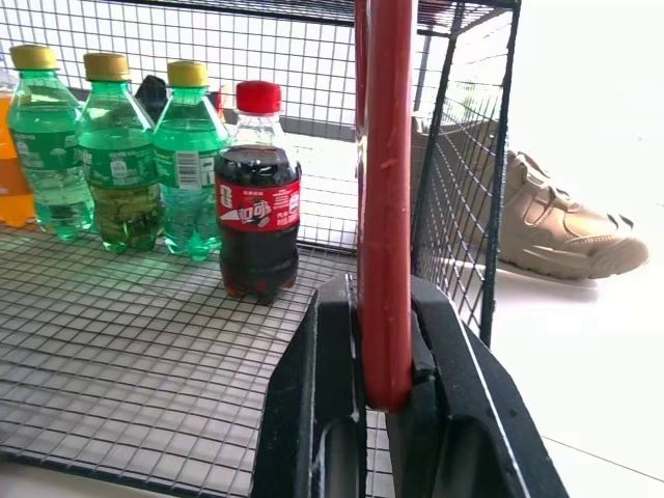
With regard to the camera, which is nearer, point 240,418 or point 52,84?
point 240,418

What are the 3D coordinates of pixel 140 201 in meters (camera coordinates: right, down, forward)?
(-0.154, -0.039, 0.336)

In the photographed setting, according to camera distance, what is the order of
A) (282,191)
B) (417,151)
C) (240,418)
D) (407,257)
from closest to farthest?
1. (407,257)
2. (240,418)
3. (282,191)
4. (417,151)

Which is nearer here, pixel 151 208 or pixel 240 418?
pixel 240 418

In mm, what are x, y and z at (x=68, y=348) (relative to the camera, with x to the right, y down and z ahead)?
(-159, 61, 248)

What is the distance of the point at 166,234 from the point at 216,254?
0.148 feet

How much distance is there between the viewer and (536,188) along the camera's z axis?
0.381 meters

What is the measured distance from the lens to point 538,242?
1.279 feet

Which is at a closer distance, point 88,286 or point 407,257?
point 407,257

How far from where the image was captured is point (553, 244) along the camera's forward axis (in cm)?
38.7

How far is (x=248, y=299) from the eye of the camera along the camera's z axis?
0.314 meters

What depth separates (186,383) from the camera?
233 millimetres

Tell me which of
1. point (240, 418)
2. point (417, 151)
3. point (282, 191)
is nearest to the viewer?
point (240, 418)

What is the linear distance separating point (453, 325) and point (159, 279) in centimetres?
29.6

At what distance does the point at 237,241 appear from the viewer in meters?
0.284

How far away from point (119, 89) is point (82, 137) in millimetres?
47

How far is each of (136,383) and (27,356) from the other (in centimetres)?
7.2

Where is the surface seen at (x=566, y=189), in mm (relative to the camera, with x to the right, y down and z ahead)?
(232, -58, 394)

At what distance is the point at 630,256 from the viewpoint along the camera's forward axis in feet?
1.247

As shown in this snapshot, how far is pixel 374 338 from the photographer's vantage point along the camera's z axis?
0.061 metres

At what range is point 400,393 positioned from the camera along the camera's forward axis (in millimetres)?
61

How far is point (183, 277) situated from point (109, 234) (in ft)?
0.255
